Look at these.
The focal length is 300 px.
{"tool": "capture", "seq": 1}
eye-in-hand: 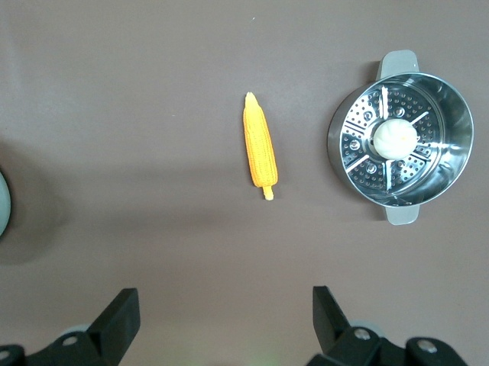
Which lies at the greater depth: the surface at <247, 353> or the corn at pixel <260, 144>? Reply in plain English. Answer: Checking the surface at <247, 353> against the corn at pixel <260, 144>, the farther from the camera turns out to be the surface at <247, 353>.
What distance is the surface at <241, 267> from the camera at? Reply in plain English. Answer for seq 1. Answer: From the lens, the surface at <241, 267> is about 62.4cm away.
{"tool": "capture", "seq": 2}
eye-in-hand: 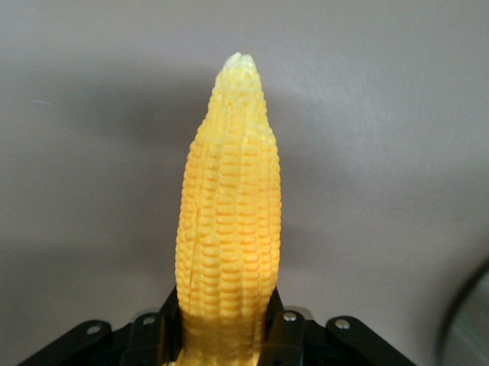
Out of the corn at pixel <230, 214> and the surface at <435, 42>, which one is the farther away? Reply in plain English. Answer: Between the corn at pixel <230, 214> and the surface at <435, 42>, the object deeper in the scene is the surface at <435, 42>.
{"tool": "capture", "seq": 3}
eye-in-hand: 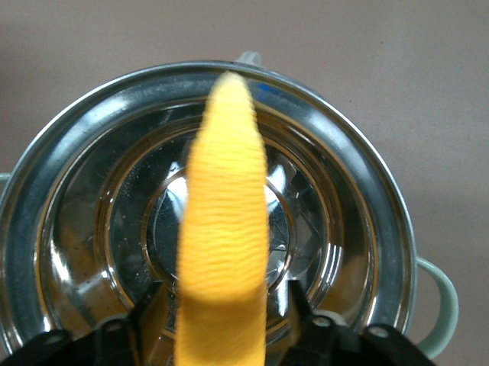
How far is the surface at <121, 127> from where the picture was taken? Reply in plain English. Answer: Along the camera's viewing axis, the surface at <121, 127> is 17.2cm out.
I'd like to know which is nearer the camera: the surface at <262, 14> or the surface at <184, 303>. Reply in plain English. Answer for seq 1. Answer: From the camera's viewpoint, the closer of the surface at <262, 14> and the surface at <184, 303> is the surface at <262, 14>.
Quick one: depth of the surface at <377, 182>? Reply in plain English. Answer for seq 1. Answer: The surface at <377, 182> is at a depth of 56.9cm.
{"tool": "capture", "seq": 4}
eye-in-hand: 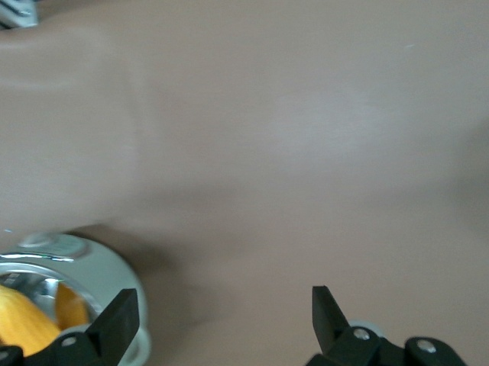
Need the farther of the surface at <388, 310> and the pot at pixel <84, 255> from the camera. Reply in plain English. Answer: When the surface at <388, 310> and the pot at pixel <84, 255> are compared by camera distance, the farther is the surface at <388, 310>.
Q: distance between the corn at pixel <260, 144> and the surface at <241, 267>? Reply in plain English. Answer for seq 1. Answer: The corn at pixel <260, 144> and the surface at <241, 267> are 26.4cm apart.
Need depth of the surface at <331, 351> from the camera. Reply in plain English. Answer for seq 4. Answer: Looking through the camera, the surface at <331, 351> is about 9.5cm away.
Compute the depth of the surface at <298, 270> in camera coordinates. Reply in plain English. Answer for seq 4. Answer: The range from the camera to the surface at <298, 270> is 48.7cm.
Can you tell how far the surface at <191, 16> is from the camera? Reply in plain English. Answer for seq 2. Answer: The distance between the lens and the surface at <191, 16> is 16.0cm.
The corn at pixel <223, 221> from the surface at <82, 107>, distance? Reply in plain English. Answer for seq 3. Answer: Between the corn at pixel <223, 221> and the surface at <82, 107>, the distance is 8.9cm.
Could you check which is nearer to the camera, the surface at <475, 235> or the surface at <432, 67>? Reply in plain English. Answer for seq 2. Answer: Depth-wise, of the surface at <475, 235> and the surface at <432, 67>, the nearer is the surface at <432, 67>.
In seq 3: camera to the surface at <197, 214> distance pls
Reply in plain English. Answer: The surface at <197, 214> is at a depth of 14.8cm.
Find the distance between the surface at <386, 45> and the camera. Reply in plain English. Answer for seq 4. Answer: The camera is separated from the surface at <386, 45> by 45.7cm.
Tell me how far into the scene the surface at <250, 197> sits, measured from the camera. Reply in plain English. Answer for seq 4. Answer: The estimated depth of the surface at <250, 197> from the camera is 47.8cm.
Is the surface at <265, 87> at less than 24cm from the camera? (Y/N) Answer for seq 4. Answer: N
